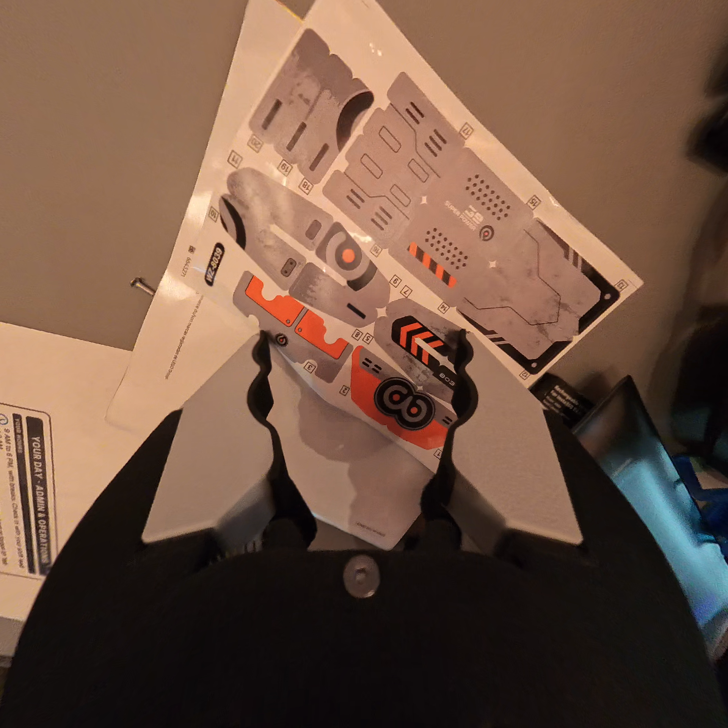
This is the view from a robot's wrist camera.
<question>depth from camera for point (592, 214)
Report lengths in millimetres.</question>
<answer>133 millimetres.</answer>
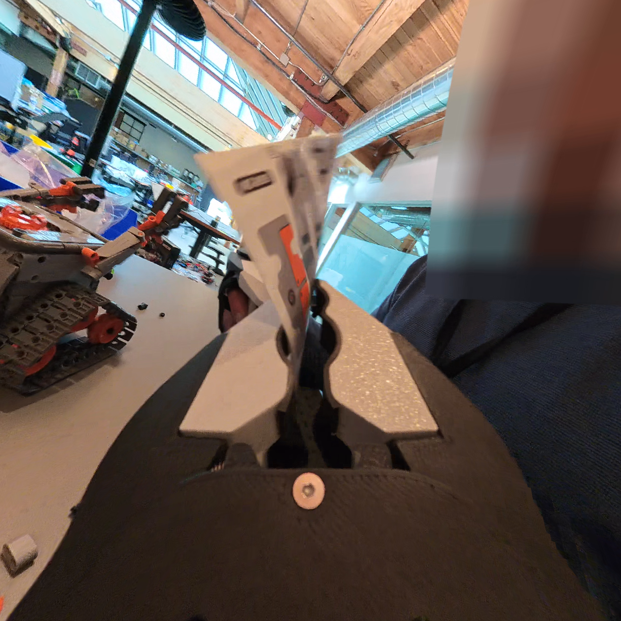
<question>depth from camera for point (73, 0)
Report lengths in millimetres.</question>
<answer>4101 millimetres.</answer>
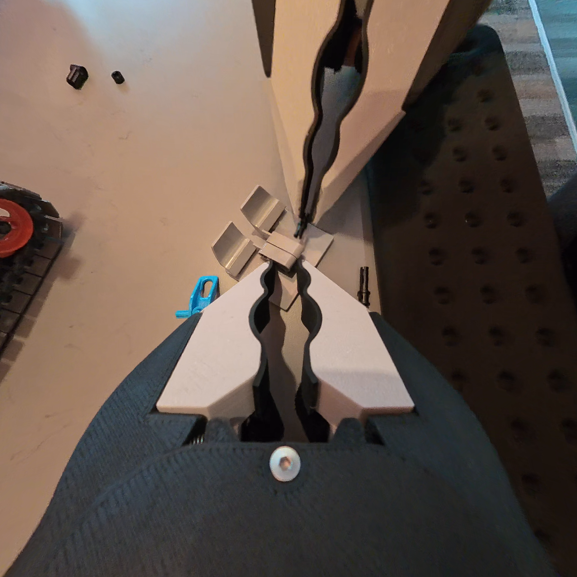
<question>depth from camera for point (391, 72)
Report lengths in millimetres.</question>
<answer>99 millimetres.</answer>
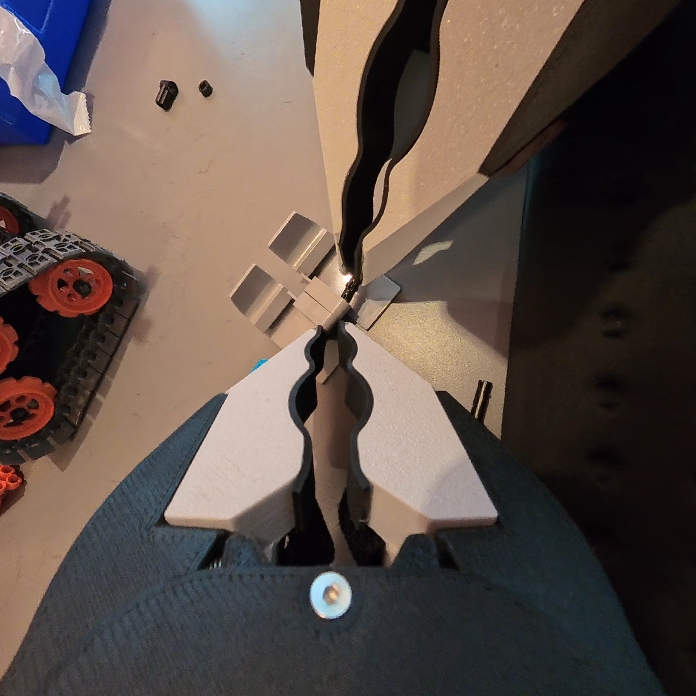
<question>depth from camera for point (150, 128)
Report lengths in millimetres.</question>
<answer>222 millimetres.</answer>
